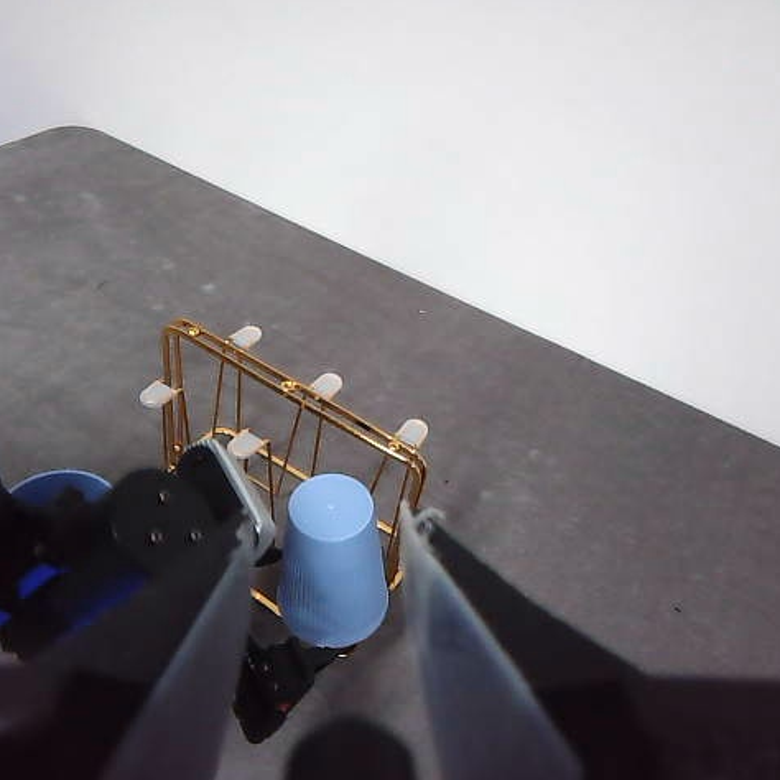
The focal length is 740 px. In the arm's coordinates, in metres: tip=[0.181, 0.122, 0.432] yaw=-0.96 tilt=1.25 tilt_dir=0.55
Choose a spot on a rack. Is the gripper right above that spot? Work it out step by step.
Rack: at (295, 399)
Going straight down, the gripper lands: below the image
Gap right in the image ≈ 0.013 m
Gap up in the image ≈ 0.328 m
Image right, in the arm's axes = (cos(yaw), sin(yaw)) = (cos(-0.96), sin(-0.96)) = (0.574, -0.819)
Image up, in the arm's axes = (-sin(yaw), cos(yaw)) = (0.819, 0.574)
Move = gap right * image right + gap up * image up = 0.013 * (0.574, -0.819) + 0.328 * (0.819, 0.574) = (0.276, 0.178) m
Goal = tip + move = (0.181, 0.122) + (0.276, 0.178) = (0.457, 0.300) m
Length of the move = sqrt(0.276^2 + 0.178^2) = 0.328 m
Lined up (within 0.02 m)? 0.328 >= 0.02, so no
